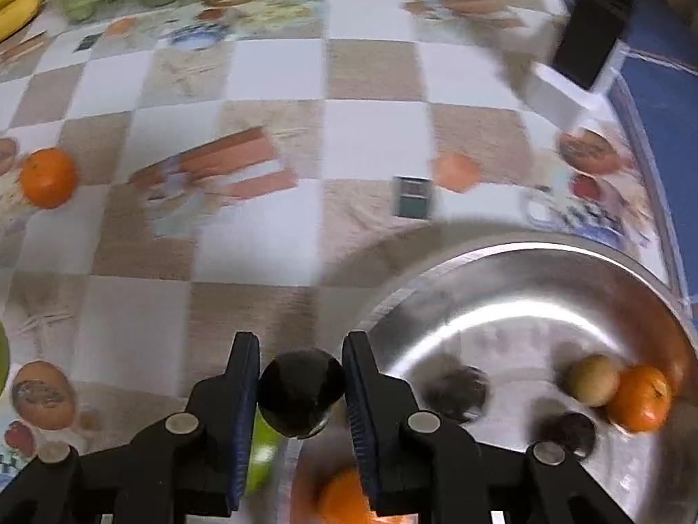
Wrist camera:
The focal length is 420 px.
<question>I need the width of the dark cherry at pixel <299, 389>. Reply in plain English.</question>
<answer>Measured across, the dark cherry at pixel <299, 389> comes to 2.1cm.</answer>
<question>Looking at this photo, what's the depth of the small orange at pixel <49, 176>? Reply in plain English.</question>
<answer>Measured from the camera, the small orange at pixel <49, 176> is 22.6cm away.</answer>
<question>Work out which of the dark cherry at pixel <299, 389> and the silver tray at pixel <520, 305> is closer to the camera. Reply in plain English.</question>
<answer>From the camera's viewpoint, the closer of the dark cherry at pixel <299, 389> and the silver tray at pixel <520, 305> is the dark cherry.</answer>
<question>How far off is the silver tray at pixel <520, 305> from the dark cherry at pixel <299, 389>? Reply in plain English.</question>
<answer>The Euclidean distance from the dark cherry at pixel <299, 389> to the silver tray at pixel <520, 305> measures 13.7cm.</answer>
